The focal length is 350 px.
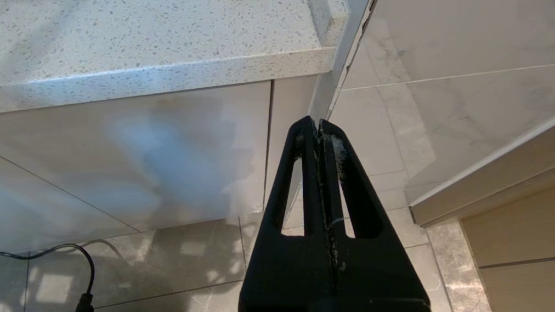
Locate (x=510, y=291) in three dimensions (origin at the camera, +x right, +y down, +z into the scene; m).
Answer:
(0.535, 0.312, 0.816)

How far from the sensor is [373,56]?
286 mm

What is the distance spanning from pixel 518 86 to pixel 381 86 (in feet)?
0.564

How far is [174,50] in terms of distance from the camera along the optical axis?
0.930 feet

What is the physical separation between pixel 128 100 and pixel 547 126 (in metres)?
0.544

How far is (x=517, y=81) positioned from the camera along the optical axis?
0.373 metres

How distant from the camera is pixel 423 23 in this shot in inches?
10.18

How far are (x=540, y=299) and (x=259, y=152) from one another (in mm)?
688

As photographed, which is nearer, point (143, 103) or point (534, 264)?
point (143, 103)

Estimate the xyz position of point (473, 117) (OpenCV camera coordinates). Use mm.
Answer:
(248, -49, 446)

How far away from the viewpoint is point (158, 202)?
2.396 ft

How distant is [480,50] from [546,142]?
0.991 feet

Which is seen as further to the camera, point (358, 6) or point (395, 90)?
point (395, 90)

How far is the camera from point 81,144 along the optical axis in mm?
430

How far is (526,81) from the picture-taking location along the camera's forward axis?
0.373 meters

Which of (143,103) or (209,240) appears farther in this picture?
(209,240)

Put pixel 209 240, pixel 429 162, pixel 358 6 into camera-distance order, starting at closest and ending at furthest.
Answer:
pixel 358 6 < pixel 429 162 < pixel 209 240

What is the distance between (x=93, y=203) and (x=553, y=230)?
86.7cm

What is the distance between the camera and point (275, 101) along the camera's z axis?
0.392 m

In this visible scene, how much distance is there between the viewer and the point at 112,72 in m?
0.276

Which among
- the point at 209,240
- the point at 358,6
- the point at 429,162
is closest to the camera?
the point at 358,6

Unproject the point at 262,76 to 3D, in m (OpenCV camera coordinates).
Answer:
(-0.013, -0.069, 0.309)

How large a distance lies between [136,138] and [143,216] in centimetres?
43.9
